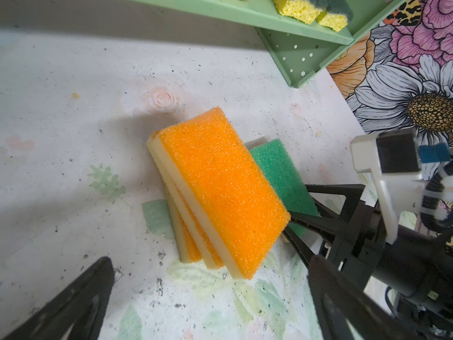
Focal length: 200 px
If the green sponge near (x=270, y=155) were turned to face away from the orange sponge near (x=190, y=255), which way would it face in the image, right or left? right
If this photo were turned upside down, which would then appear lower in it: the orange sponge near (x=190, y=255) or the green sponge near (x=270, y=155)? the green sponge
Would a gripper moving from the orange sponge near (x=190, y=255) to the green sponge near (x=270, y=155) need to go rightward in the frame? yes
